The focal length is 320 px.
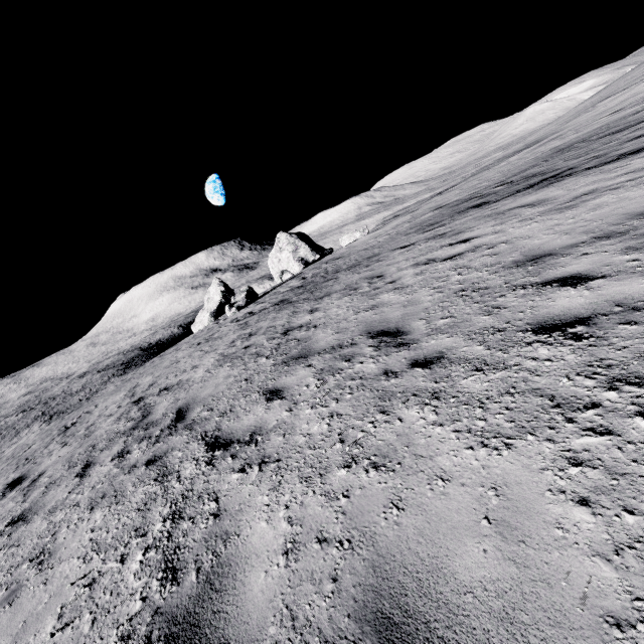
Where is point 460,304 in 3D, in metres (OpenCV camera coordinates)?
(2.01, -0.26, 4.68)

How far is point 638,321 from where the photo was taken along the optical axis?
107 inches

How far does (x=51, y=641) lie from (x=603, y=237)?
7.28m

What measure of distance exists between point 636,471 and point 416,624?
144cm

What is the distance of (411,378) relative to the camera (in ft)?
11.6

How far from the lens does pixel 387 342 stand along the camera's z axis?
4.66m

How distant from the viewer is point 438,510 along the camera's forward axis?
2.08 metres

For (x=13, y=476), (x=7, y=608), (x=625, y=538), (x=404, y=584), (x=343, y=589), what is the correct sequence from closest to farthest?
(x=625, y=538) < (x=404, y=584) < (x=343, y=589) < (x=7, y=608) < (x=13, y=476)

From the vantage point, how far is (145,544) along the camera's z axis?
10.2 feet

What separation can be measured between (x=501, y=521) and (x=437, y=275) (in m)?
5.13

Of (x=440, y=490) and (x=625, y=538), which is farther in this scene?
(x=440, y=490)

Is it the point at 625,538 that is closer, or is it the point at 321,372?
the point at 625,538

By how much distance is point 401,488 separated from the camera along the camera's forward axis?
235 centimetres

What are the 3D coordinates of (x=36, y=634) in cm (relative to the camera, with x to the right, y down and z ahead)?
(-241, 264, 272)

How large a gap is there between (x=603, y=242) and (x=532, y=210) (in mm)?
3380

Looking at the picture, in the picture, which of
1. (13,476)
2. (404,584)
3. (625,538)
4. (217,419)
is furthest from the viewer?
(13,476)

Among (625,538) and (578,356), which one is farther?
(578,356)

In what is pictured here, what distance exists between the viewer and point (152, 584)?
8.63 feet

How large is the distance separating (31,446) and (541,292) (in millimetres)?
17163

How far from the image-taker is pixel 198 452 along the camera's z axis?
14.0ft

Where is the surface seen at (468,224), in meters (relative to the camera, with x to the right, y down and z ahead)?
(4.13, -2.74, 9.09)

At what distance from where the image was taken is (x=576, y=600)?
4.69ft

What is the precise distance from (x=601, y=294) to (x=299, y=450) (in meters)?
3.48
